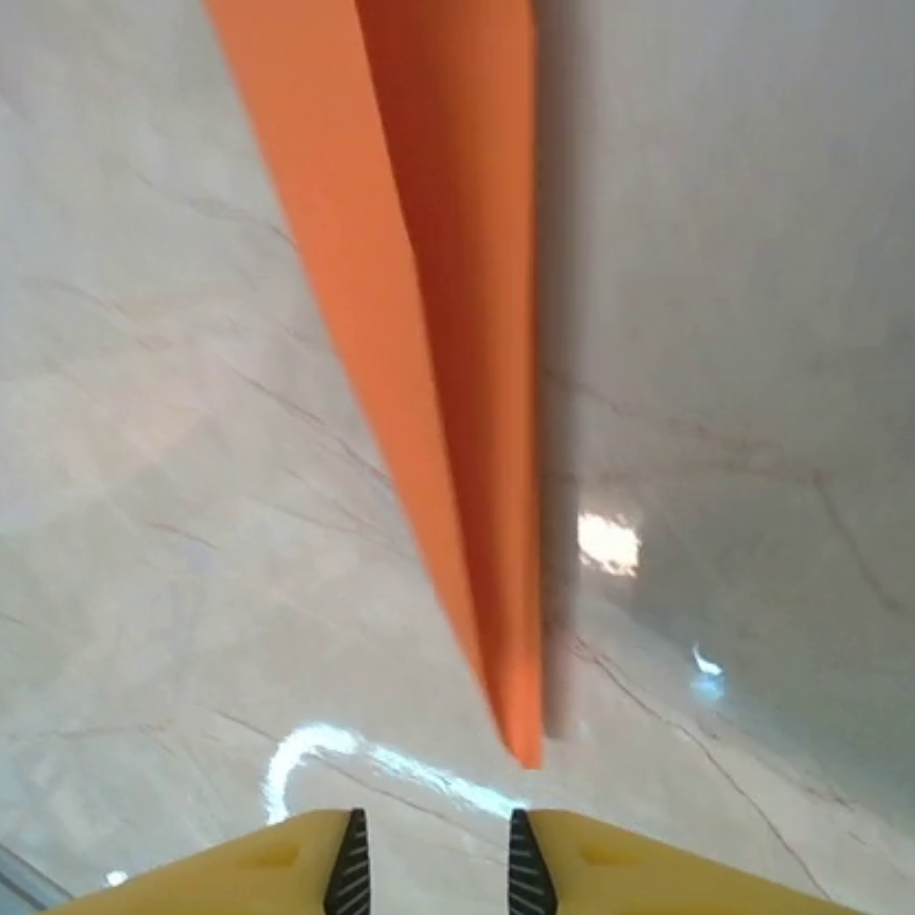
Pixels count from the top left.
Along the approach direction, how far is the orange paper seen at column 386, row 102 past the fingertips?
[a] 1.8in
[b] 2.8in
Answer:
a
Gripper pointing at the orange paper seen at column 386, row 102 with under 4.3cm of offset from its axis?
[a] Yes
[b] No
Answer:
b
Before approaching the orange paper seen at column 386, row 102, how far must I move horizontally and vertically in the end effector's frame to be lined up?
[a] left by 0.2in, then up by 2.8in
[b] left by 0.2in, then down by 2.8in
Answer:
a
